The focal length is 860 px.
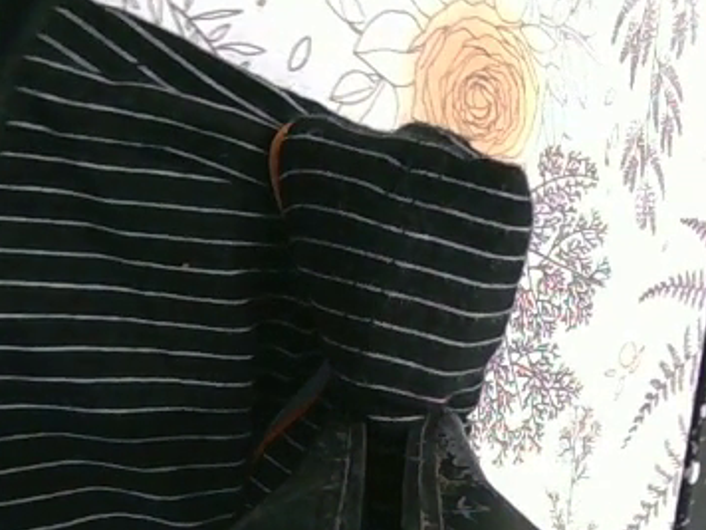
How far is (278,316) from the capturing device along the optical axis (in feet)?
0.519

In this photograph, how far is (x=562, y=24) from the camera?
8.23 inches

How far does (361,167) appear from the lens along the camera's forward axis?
5.33 inches

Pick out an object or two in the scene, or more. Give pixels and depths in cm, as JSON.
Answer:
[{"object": "orange tag", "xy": [280, 165], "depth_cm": 14.7}]

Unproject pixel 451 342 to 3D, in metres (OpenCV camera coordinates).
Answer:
(0.016, 0.013, 0.139)

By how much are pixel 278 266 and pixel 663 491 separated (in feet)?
0.538

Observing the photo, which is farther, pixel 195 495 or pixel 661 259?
pixel 661 259

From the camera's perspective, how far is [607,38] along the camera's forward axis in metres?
0.219

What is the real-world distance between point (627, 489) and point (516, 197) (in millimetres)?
140

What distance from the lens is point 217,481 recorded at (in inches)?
6.08

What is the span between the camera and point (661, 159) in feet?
0.779

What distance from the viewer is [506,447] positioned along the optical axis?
0.213 meters

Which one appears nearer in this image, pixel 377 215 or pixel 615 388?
pixel 377 215

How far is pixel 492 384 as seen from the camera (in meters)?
0.208

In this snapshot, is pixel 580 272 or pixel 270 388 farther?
pixel 580 272

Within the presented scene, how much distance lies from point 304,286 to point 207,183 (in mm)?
27

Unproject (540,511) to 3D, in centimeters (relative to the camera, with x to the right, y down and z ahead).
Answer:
(5.1, 6.6, 22.4)

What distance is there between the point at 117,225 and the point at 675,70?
0.167 m
